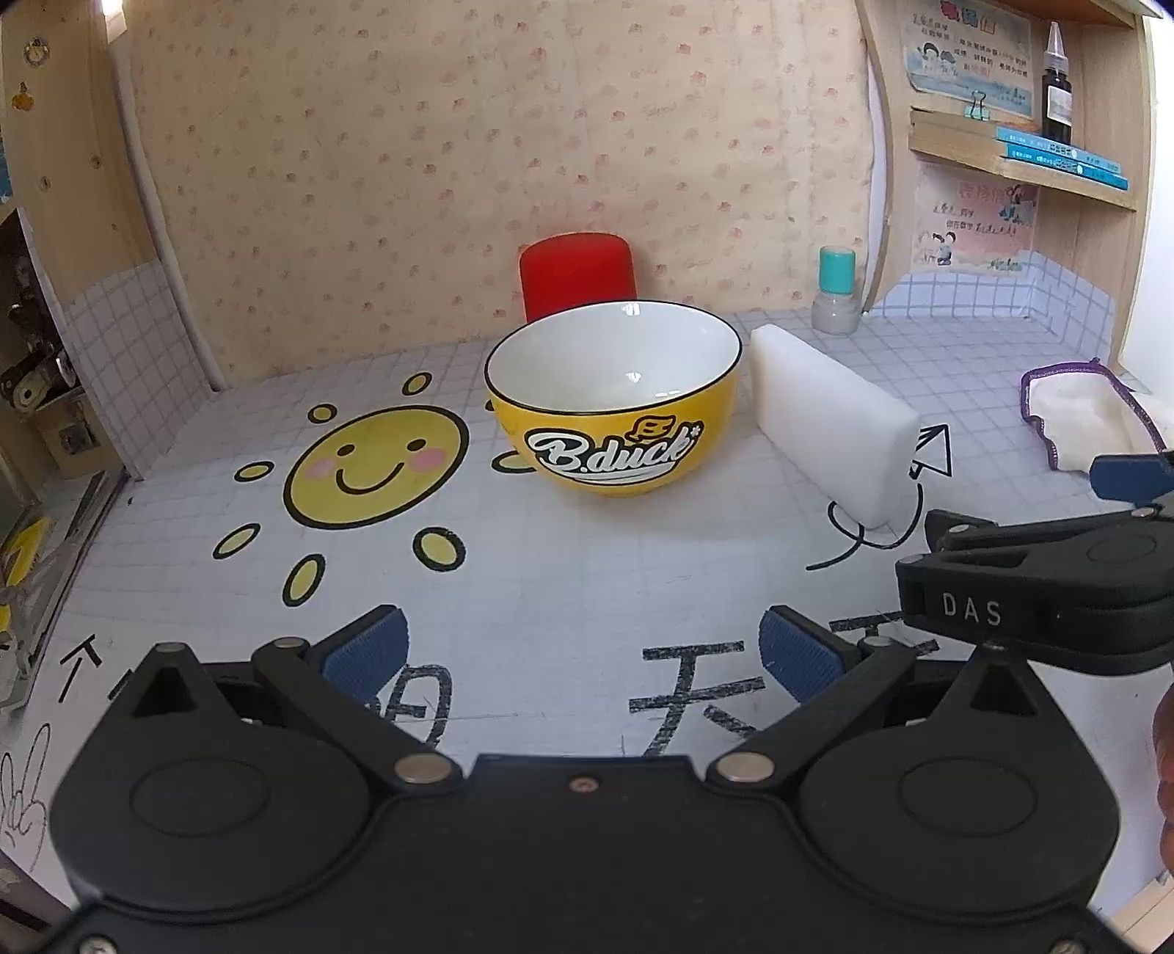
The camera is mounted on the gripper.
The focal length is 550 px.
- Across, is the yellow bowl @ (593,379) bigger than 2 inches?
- yes
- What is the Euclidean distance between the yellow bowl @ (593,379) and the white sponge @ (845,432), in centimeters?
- approx. 13.0 centimeters
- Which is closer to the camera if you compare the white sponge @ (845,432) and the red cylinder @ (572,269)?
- the white sponge
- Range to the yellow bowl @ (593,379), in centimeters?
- approx. 28.1 centimeters
